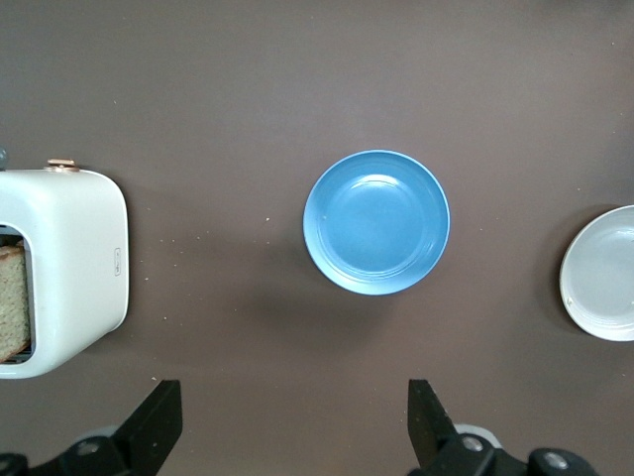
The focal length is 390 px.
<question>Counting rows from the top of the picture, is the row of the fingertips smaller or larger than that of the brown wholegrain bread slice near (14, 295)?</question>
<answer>larger</answer>
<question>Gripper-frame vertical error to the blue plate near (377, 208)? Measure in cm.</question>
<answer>7.6 up</answer>
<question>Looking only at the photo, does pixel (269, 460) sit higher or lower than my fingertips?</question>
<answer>lower</answer>
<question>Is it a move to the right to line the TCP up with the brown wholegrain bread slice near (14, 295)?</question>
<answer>no</answer>
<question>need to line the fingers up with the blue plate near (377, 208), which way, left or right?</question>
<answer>right</answer>
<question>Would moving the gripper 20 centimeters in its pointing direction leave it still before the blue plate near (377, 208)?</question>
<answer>yes</answer>
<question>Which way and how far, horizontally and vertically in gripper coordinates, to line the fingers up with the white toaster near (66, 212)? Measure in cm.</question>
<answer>26.2 left, then 7.2 up</answer>
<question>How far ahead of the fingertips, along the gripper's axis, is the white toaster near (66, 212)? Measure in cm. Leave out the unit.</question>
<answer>25.1</answer>
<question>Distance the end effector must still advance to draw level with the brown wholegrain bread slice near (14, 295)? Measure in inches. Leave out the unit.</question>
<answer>8.7</answer>
